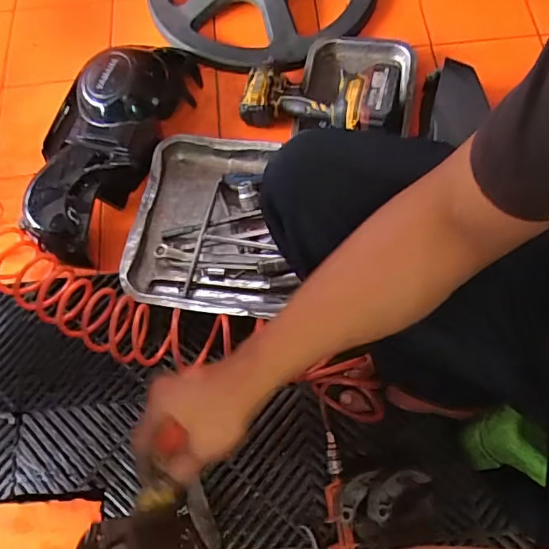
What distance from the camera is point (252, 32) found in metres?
0.975

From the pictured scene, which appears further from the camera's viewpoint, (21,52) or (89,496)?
(21,52)

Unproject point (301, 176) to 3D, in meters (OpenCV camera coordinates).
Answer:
(0.025, -0.088, 0.450)

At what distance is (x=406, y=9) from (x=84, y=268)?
0.741 meters

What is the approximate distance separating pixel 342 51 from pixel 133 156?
429mm

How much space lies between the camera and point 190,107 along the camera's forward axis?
2.853ft

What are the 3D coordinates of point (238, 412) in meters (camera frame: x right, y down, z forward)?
(-0.028, 0.109, 0.395)

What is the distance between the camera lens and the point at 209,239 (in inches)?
30.89

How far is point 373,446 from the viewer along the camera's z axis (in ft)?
2.244

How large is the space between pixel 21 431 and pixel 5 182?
436mm

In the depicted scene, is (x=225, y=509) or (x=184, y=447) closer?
(x=184, y=447)

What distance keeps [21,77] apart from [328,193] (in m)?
0.905

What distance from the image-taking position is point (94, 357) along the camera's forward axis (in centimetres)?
73.3

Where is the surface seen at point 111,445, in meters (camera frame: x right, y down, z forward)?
(-0.221, 0.232, 0.681)

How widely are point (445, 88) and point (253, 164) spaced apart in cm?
32.3

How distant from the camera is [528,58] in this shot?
95.1cm

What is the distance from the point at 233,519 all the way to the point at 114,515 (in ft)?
0.506

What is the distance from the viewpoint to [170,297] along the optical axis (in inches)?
28.81

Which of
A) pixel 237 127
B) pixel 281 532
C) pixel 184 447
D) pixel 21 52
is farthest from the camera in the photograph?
pixel 21 52

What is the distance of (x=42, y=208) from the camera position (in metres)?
0.804

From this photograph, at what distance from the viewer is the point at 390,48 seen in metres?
0.907

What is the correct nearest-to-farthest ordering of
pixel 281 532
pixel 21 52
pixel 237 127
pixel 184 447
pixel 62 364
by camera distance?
1. pixel 184 447
2. pixel 281 532
3. pixel 62 364
4. pixel 237 127
5. pixel 21 52

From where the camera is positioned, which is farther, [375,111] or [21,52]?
[21,52]
